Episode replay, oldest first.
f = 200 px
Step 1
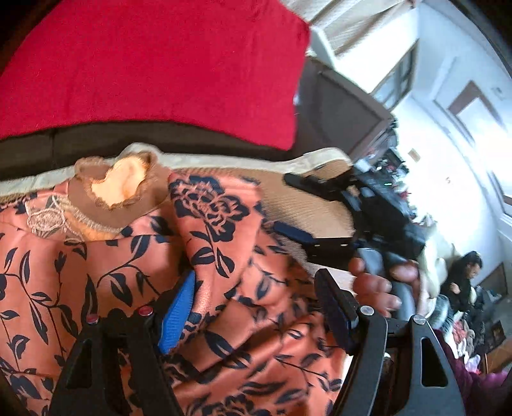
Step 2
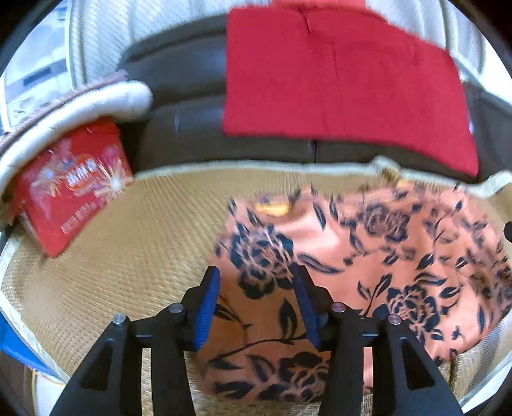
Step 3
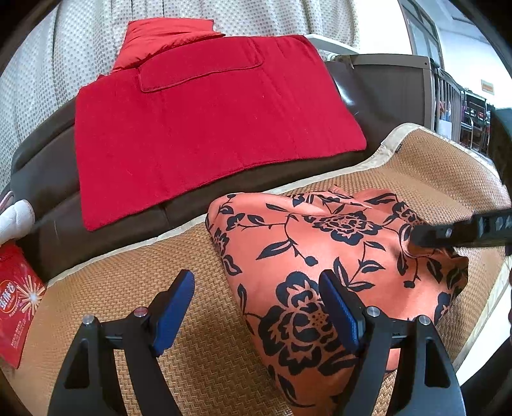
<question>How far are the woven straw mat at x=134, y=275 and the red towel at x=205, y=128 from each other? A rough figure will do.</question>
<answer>37 cm</answer>
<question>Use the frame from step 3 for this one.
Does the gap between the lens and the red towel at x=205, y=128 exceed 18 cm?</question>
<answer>Yes.</answer>
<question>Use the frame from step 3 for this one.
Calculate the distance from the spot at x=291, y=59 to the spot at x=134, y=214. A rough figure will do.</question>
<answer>Around 70 cm.</answer>
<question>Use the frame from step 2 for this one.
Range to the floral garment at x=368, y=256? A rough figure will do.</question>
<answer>19 cm, roughly.</answer>
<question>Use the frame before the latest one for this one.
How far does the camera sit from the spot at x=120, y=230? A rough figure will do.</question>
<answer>Depth: 26 cm.</answer>
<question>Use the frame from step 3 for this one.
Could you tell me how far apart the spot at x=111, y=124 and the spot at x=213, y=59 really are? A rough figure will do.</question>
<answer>approx 36 cm</answer>
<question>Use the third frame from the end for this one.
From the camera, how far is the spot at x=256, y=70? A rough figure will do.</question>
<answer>Roughly 44 cm from the viewpoint.</answer>
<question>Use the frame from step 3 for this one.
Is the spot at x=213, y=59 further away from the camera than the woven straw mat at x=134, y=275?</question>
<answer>Yes.</answer>
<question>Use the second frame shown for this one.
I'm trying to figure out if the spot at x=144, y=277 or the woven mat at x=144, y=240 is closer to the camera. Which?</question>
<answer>Closer: the spot at x=144, y=277</answer>
